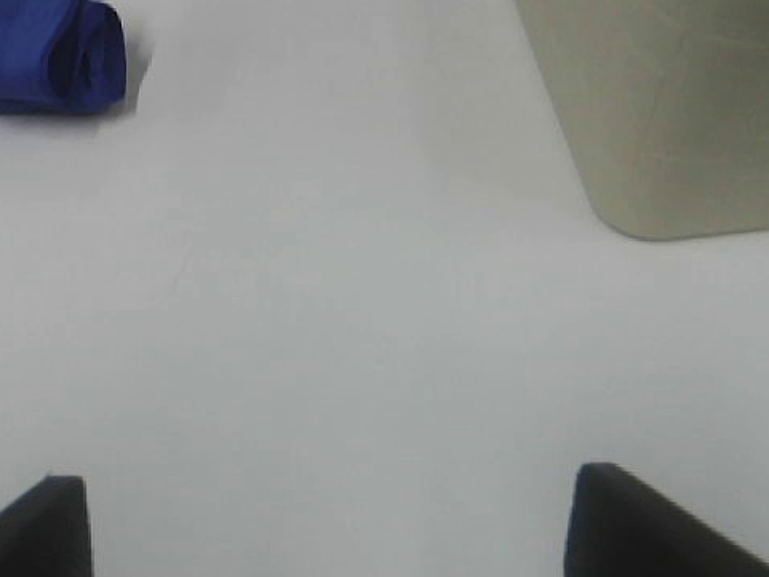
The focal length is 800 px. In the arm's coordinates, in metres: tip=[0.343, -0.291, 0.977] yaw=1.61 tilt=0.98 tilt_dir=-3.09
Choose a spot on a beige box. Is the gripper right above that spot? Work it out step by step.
Beige box: at (681, 95)
Going straight down, the gripper lands: below the image
Error right in the image ≈ 0.152 m
Error up in the image ≈ 0.222 m
Image right, in the arm's axes = (cos(yaw), sin(yaw)) = (cos(1.61), sin(1.61)) = (-0.039, 0.999)
Image up, in the arm's axes = (-sin(yaw), cos(yaw)) = (-0.999, -0.039)
Move = error right × image right + error up × image up = 0.152 × (-0.039, 0.999) + 0.222 × (-0.999, -0.039) = (-0.228, 0.143) m
Goal = tip + move = (0.343, -0.291) + (-0.228, 0.143) = (0.115, -0.148) m
Distance to move = √((-0.228)² + 0.143²) = 0.269 m
Lined up (within 0.02 m)? 0.269 ≥ 0.02, so no
